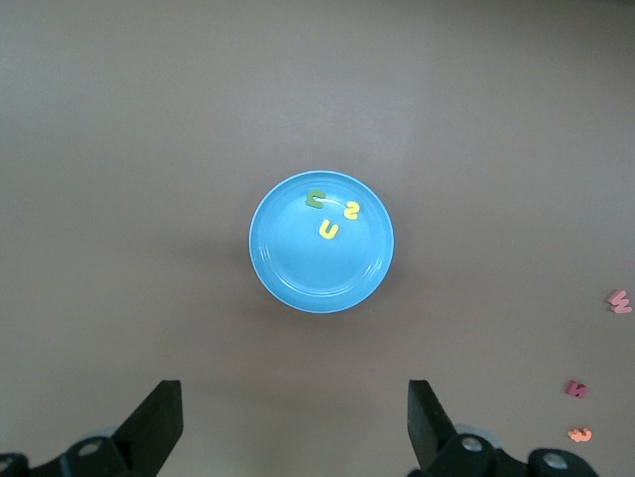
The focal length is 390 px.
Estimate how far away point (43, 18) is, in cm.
50.3
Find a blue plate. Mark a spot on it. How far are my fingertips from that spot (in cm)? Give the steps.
Where the fingertips would meet: at (296, 388), depth ≈ 16.4 cm
Blue plate: at (320, 233), depth ≈ 54.1 cm
Forward = object depth - fingertip depth = 54.1 - 16.4 = 37.7 cm
Right of the fingertips ≈ 1.1 cm
Down from the fingertips ≈ -7.6 cm
Straight-line distance = sqrt(forward^2 + right^2 + down^2) = sqrt(37.7^2 + 1.1^2 + (-7.6)^2) = 38.5 cm
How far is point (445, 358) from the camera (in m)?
0.581
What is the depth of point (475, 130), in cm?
52.6
